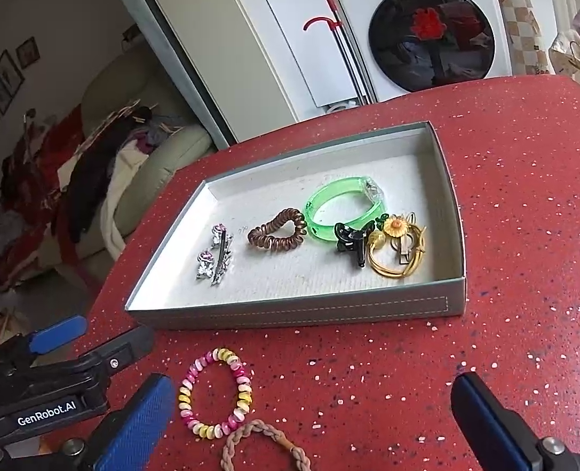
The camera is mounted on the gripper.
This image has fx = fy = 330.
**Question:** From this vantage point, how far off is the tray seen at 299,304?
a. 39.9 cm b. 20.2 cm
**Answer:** b

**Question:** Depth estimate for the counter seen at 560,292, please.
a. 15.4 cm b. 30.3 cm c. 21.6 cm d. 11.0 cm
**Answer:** a

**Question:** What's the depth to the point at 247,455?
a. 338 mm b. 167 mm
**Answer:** b

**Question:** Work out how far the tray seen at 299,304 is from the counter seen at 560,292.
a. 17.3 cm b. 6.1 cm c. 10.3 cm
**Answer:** a

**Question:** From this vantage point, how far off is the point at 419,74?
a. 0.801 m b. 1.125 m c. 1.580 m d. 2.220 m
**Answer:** b

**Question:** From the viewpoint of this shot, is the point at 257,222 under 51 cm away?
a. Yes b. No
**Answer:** a

